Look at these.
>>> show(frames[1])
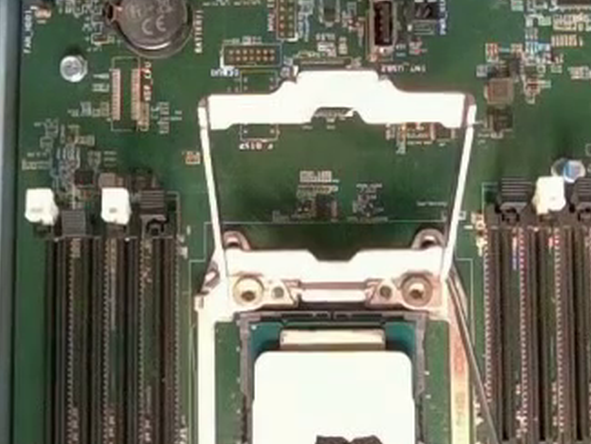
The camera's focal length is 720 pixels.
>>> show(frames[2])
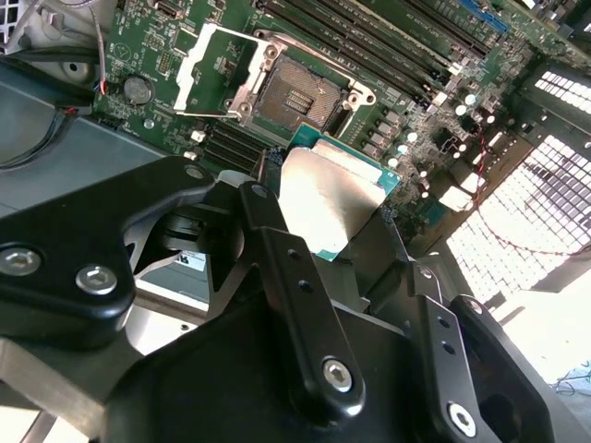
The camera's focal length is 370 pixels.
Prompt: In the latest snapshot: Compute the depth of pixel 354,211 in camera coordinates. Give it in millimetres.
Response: 152

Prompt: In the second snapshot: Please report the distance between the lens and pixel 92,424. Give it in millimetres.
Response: 57

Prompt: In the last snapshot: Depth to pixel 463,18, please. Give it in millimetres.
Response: 250

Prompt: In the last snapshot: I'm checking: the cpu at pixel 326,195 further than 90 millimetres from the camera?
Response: yes

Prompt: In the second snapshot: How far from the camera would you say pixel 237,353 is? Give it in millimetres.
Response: 65

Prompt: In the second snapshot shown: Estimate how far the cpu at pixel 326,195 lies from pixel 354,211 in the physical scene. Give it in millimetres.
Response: 14

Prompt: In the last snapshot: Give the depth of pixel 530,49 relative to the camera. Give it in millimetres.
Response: 261

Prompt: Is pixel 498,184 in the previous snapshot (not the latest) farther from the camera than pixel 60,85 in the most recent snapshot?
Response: no

